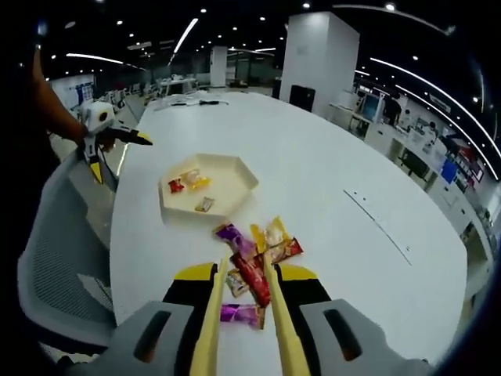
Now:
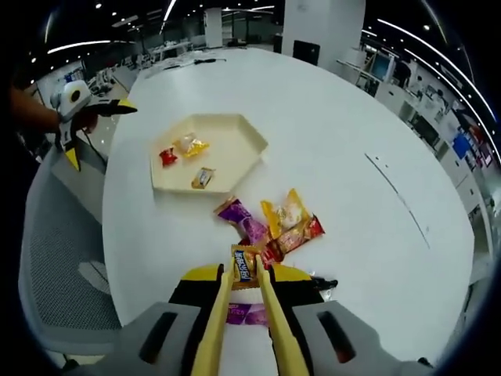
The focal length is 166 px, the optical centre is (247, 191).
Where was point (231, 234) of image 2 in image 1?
[225, 249]
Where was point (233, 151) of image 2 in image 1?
[230, 186]
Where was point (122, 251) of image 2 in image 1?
[127, 256]
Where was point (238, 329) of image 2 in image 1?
[227, 327]
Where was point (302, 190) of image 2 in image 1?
[285, 218]
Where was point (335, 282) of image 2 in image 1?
hidden
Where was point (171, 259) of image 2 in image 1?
[173, 266]
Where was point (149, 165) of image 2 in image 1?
[158, 190]
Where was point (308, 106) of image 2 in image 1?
[297, 150]
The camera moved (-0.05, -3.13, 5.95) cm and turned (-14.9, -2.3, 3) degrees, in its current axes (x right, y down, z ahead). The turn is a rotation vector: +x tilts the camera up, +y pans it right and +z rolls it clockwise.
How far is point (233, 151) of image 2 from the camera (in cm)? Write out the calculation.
In image 1: (230, 186)
Lens distortion: small
Corrected for the turn = (230, 186) rotated by (14.9, 2.3, -3) degrees = (235, 142)
Disparity in y = 142 - 151 = -9 px, too small to triangulate
Depth ~ 30.0 cm
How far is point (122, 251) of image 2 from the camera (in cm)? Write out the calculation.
In image 1: (127, 256)
Lens distortion: too large to triangulate
Depth ~ 19.4 cm
